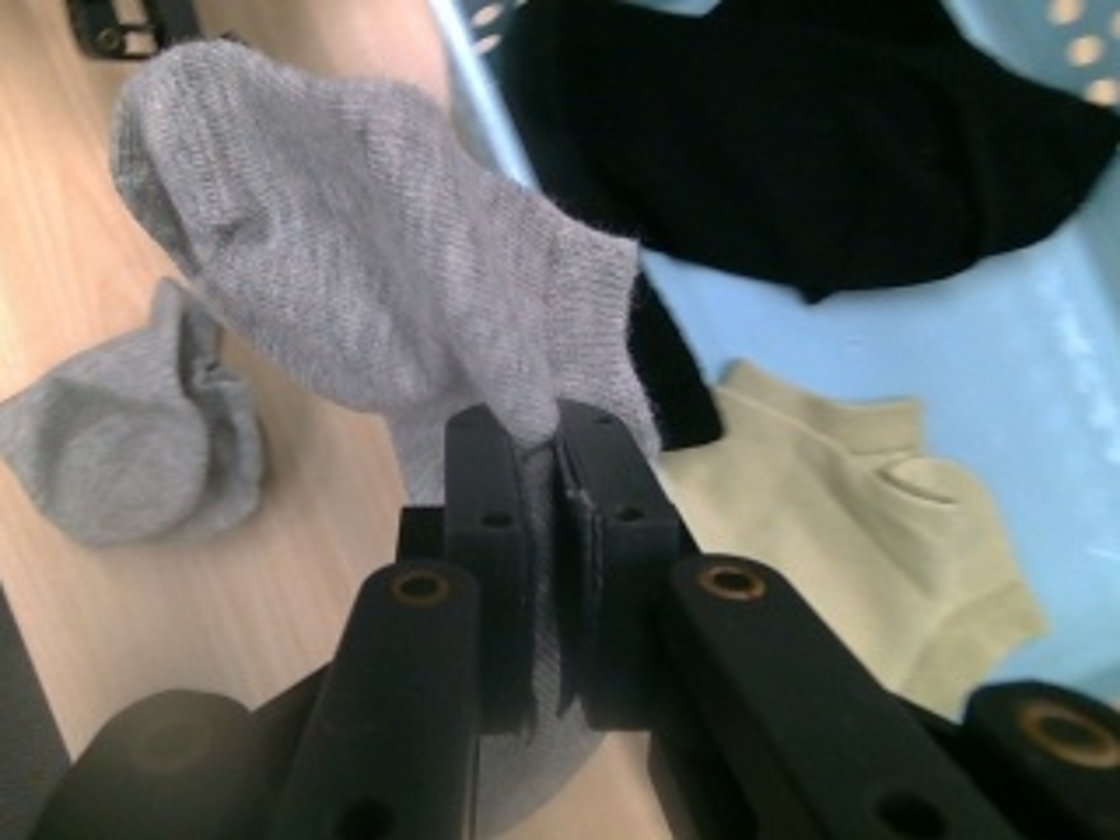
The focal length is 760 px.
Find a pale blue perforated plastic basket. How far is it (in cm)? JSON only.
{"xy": [1048, 348], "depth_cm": 26.3}
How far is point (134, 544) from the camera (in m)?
0.257
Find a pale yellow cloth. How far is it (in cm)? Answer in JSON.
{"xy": [820, 495], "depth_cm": 25.0}
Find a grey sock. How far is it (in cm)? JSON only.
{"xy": [131, 435], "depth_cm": 23.9}
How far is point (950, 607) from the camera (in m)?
0.251
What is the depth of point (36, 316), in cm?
25.9
